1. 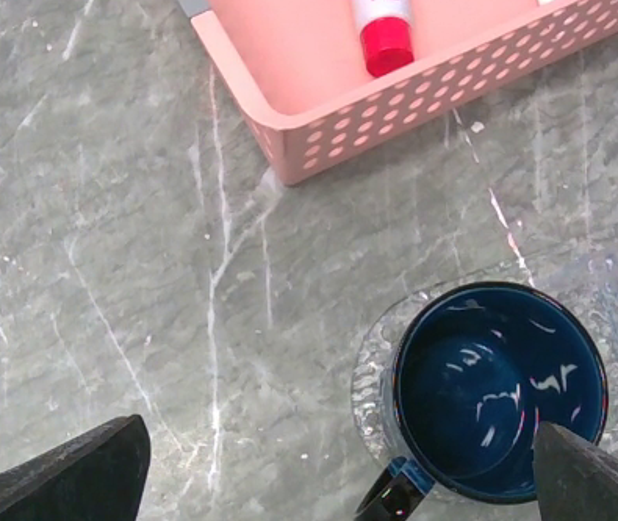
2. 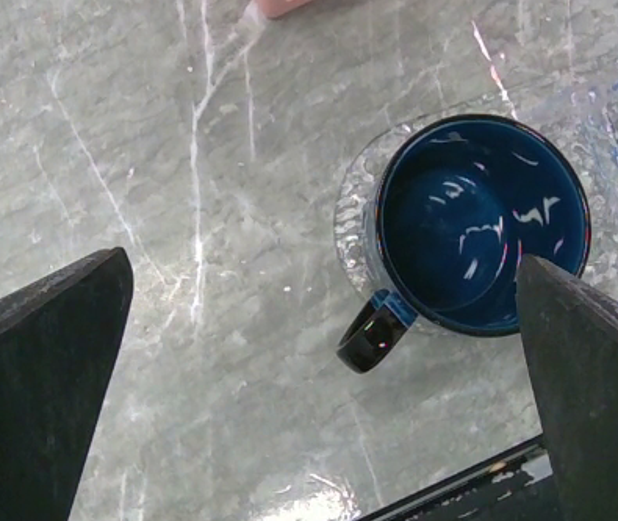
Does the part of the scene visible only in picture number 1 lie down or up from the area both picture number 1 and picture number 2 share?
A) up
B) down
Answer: A
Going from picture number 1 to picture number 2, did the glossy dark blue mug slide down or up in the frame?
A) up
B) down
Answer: A
